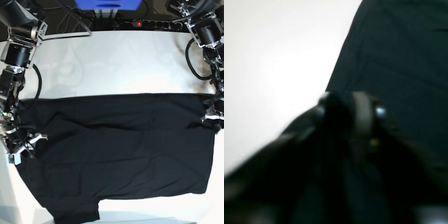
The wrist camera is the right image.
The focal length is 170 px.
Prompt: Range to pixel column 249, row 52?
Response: 0.220 m

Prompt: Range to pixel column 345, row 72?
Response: 0.216 m

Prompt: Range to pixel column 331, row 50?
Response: 0.233 m

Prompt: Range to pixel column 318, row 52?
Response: 0.231 m

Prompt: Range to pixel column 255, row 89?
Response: 0.198 m

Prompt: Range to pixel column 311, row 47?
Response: 0.234 m

